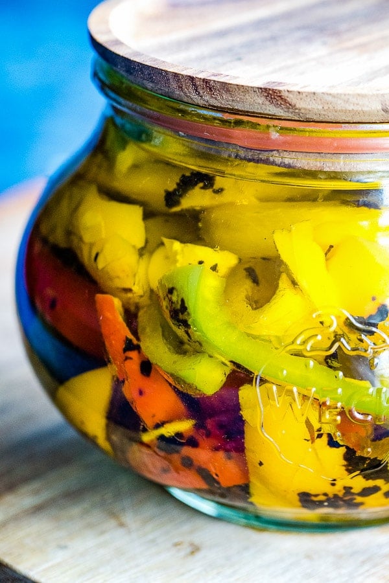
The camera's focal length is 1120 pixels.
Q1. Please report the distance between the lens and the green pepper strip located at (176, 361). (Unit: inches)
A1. The green pepper strip located at (176, 361) sits about 8.0 inches away.

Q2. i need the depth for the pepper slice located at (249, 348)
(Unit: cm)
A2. About 19.8 centimeters.

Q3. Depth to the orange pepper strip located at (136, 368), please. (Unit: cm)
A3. It's 20.9 centimeters away.

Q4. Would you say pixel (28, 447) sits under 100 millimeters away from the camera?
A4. no

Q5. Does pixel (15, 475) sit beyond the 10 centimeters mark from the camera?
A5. yes

